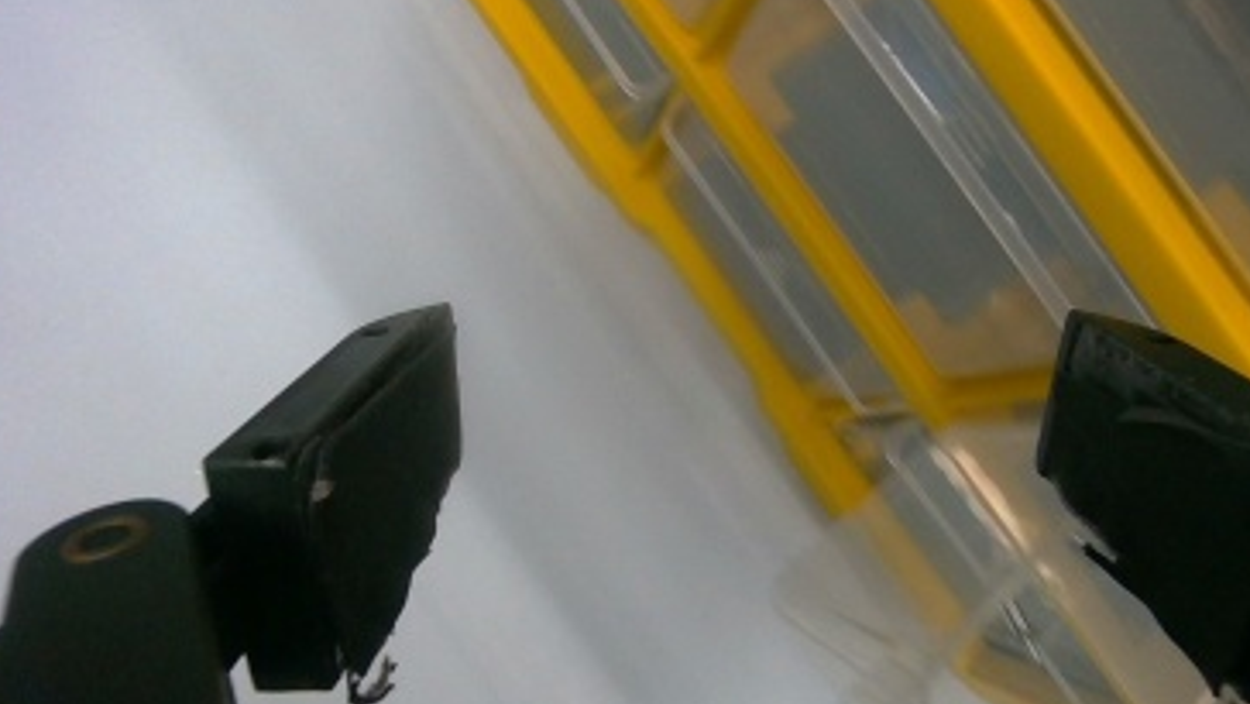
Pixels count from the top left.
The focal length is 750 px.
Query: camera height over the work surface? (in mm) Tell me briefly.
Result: The camera is at 313 millimetres.
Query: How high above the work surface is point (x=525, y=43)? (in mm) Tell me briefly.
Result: Its height is 20 millimetres.
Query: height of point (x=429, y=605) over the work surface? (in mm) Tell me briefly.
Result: Its height is 0 millimetres.
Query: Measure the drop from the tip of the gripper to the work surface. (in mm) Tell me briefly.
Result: I'd estimate 205 millimetres.
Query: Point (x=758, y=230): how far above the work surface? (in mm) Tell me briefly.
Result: Its height is 101 millimetres.
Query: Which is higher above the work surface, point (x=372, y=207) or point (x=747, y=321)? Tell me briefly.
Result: Point (x=747, y=321) is higher.
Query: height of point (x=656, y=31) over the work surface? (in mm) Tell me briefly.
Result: Its height is 115 millimetres.
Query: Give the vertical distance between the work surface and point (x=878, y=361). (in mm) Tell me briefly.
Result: It's 112 millimetres up.
